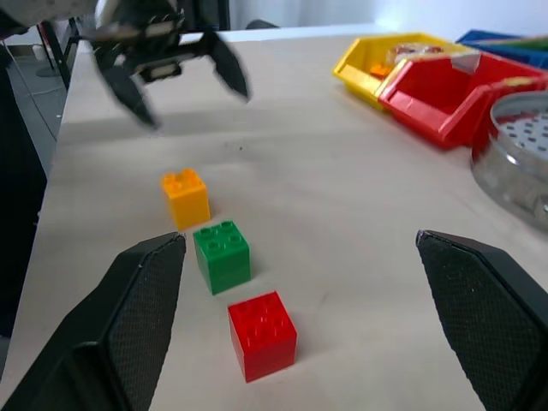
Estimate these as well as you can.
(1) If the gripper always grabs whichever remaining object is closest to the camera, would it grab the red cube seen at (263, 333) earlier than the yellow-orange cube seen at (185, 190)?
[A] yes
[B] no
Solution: [A]
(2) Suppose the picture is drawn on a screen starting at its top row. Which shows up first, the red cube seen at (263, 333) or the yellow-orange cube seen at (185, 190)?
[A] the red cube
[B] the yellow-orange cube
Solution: [B]
